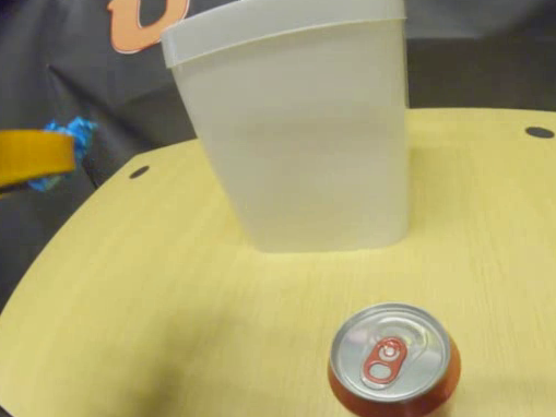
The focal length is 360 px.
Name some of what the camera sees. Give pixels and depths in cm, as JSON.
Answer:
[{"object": "upright pop can", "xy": [395, 376], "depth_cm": 11.3}]

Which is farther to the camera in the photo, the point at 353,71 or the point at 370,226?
the point at 370,226

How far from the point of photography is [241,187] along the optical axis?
0.34 meters

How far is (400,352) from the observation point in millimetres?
120

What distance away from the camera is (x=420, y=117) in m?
0.62

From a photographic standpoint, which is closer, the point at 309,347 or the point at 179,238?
the point at 309,347

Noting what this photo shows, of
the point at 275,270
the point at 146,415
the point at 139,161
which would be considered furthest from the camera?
the point at 139,161

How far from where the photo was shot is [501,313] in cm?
22.0

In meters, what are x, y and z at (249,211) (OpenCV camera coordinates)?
(-0.029, 0.002, 0.356)

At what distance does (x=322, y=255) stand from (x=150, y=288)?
0.22 metres

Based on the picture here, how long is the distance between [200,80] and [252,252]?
0.22 meters

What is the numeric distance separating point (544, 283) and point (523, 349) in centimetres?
8.2

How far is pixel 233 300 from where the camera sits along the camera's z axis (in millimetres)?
336

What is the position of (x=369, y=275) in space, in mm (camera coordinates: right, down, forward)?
(84, 70, 307)

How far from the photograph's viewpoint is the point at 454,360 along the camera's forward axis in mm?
113

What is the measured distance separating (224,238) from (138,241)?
0.565 ft

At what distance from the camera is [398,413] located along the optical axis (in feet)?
0.35

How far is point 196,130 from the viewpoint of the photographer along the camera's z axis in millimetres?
310
